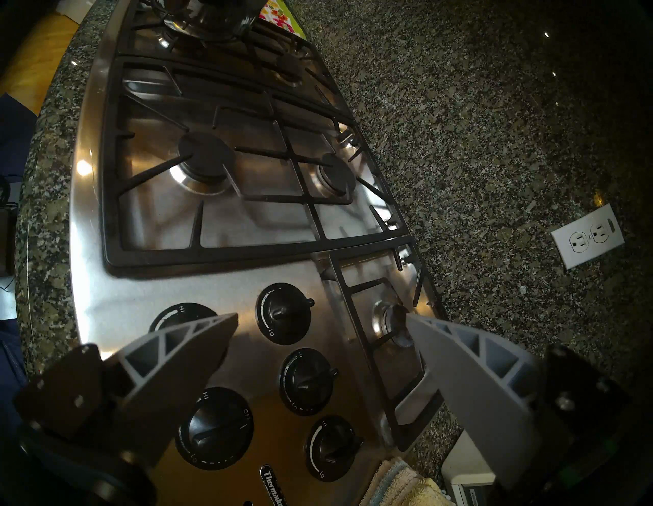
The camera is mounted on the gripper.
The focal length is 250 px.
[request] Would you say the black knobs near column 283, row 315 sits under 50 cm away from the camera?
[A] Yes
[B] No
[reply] A
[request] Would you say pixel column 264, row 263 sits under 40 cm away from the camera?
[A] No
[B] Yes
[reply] B
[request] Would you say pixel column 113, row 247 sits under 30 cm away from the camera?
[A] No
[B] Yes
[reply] B
